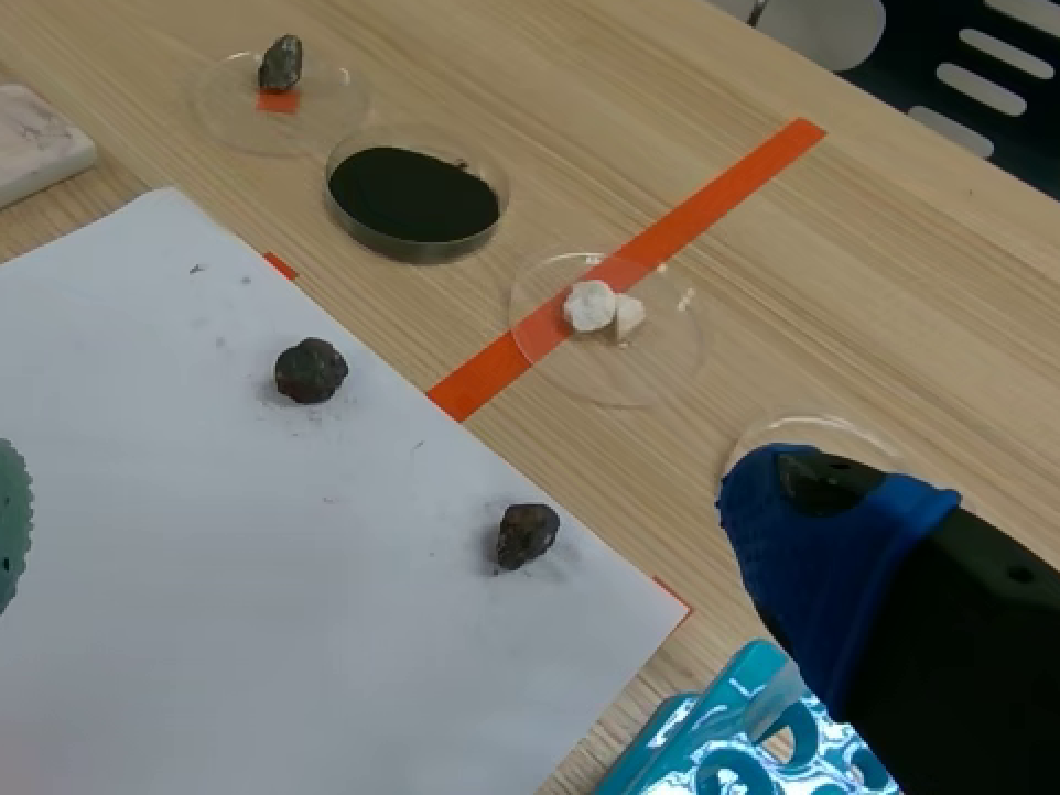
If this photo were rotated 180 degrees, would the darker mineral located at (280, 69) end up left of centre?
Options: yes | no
no
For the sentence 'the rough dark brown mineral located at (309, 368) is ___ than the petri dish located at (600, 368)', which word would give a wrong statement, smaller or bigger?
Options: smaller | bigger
bigger
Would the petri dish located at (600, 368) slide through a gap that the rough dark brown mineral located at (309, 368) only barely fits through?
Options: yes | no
no
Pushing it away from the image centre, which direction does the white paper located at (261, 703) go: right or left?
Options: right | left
left
